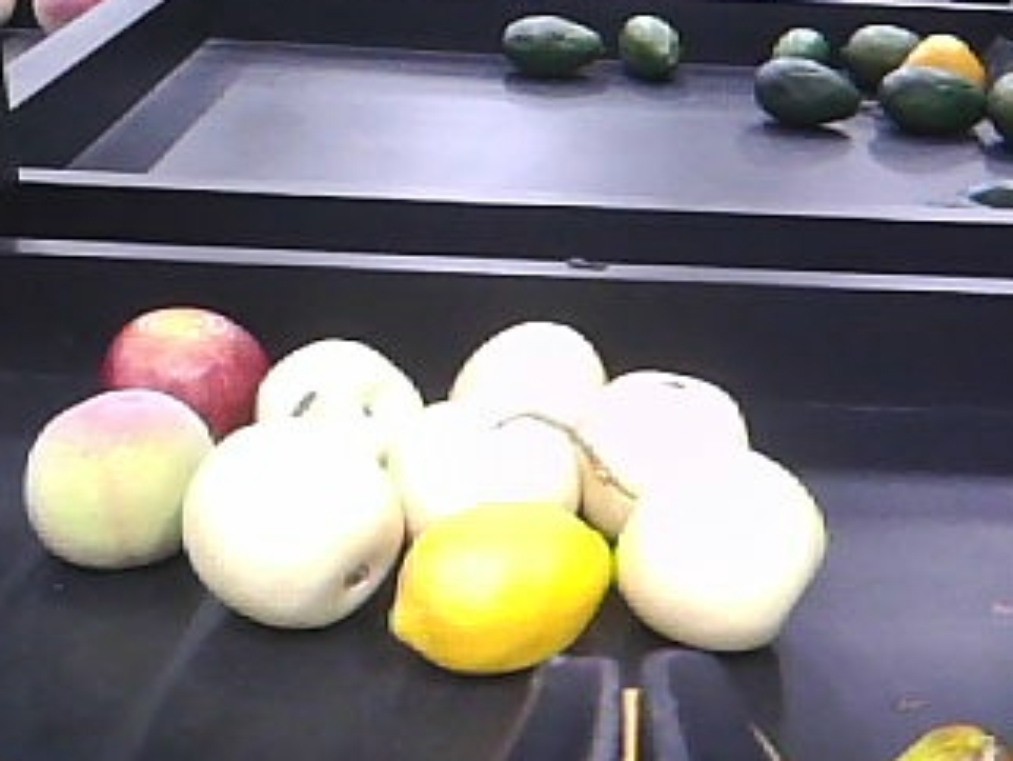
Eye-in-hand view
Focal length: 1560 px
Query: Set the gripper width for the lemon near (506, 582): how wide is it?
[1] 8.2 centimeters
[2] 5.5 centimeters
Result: 1
